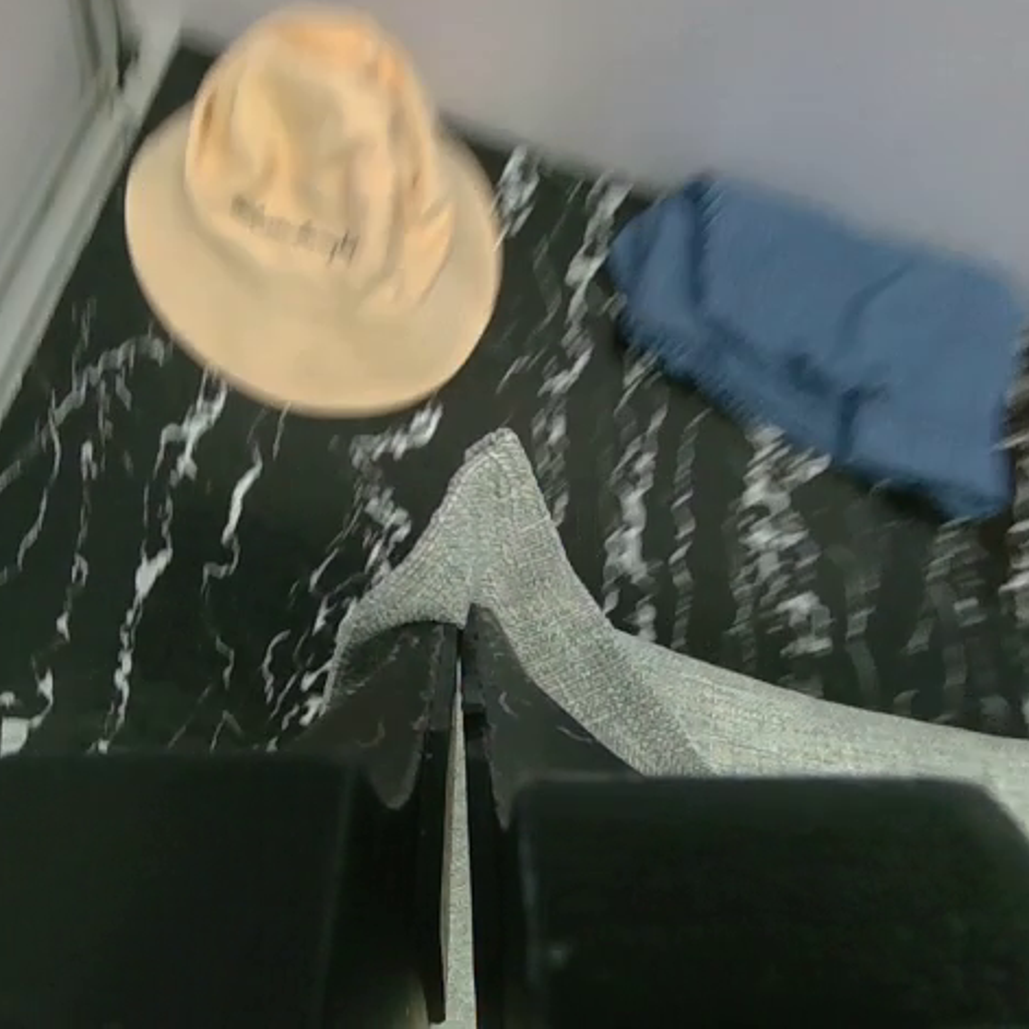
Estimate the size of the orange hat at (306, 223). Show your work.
Physical size ≈ 23.5 cm
Endpoints: (208, 71), (419, 400)
Apparent size = √((419 - 208)² + (400 - 71)²) = 391 px
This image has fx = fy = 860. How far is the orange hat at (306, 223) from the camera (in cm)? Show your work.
Depth = focal length · physical size / apparent size = 860 · 23.5 / 391 = 51.7 cm
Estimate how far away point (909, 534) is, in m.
0.624
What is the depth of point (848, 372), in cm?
60.9
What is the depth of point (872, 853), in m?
0.032
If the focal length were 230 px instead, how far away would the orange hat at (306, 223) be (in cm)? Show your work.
Depth = focal length · physical size / apparent size = 230 · 23.5 / 391 = 13.8 cm
